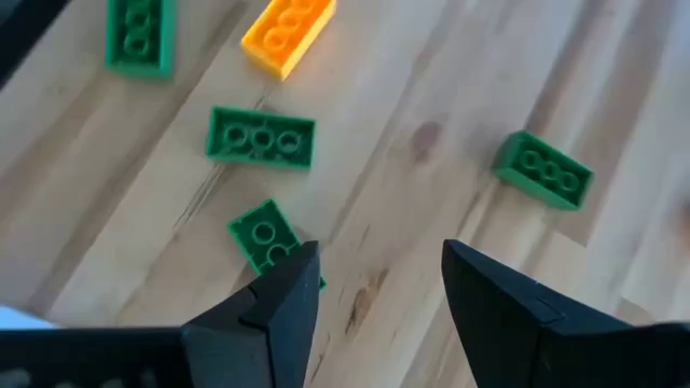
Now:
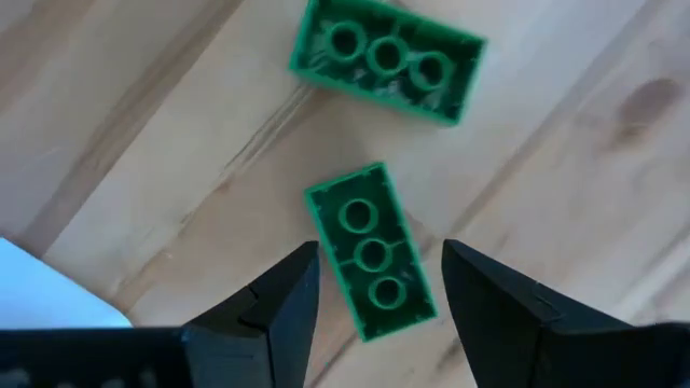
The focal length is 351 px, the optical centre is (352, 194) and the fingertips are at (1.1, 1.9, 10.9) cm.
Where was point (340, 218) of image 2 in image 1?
[253, 237]
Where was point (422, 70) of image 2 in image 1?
[284, 142]
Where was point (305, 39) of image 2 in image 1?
[213, 137]
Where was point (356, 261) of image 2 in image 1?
[269, 261]
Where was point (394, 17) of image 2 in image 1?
[262, 118]
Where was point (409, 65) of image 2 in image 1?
[276, 140]
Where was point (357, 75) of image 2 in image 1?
[248, 152]
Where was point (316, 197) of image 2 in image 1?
[235, 227]
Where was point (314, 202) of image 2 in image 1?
[234, 230]
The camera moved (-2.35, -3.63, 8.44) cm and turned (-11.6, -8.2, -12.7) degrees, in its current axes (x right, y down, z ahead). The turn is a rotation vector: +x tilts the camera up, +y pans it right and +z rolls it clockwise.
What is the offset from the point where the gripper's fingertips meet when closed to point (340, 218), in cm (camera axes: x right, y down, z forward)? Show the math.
Match in image 1: (253, 237)
Lens distortion: small
With the camera's turn undone = (253, 237) rotated by (11.6, 8.2, 12.7) degrees = (306, 149)
Disparity in y = 149 − 218 = -69 px
Pixels from centre = 149 − 194 = -45 px
Depth = (focal length × move down − pixels from centre × move ahead) ÷ disparity = (351 × (-3.63) − (-45) × 8.44) ÷ (-69) = (-1274.13 − (-379.8)) ÷ (-69) = -894.33 ÷ (-69) = 13.0 cm
Right of the camera = (x − centre x) × depth ÷ focal length = (340 − 352) × 13.0 ÷ 351 = -0.4 cm
Down from the camera = (y − centre y) × depth ÷ focal length = (218 − 194) × 13.0 ÷ 351 = 0.9 cm
From the fingertips = (right, down, depth) − fingertips = (-0.4, 0.9, 13.0) − (1.1, 1.9, 10.9) = (-1.5, -1.0, 2.1) cm
Between the fingers? no
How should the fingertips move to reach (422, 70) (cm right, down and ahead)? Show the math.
Match in image 1: (284, 142)
Lens distortion: small
With the camera's turn undone = (284, 142) rotated by (11.6, 8.2, 12.7) degrees = (354, 59)
Disparity in x = 354 − 422 = -68 px
Pixels from centre = 354 − 352 = 2 px
Depth = (focal length × move right − pixels from centre × move ahead) ÷ disparity = (351 × (-2.35) − 2 × 8.44) ÷ (-68) = (-824.85 − 16.88) ÷ (-68) = -841.73 ÷ (-68) = 12.4 cm
Right of the camera = (x − centre x) × depth ÷ focal length = (422 − 352) × 12.4 ÷ 351 = 2.5 cm
Down from the camera = (y − centre y) × depth ÷ focal length = (70 − 194) × 12.4 ÷ 351 = -4.4 cm
From the fingertips = (right, down, depth) − fingertips = (2.5, -4.4, 12.4) − (1.1, 1.9, 10.9) = (1.4, -6.3, 1.5) cm
Between the fingers? no
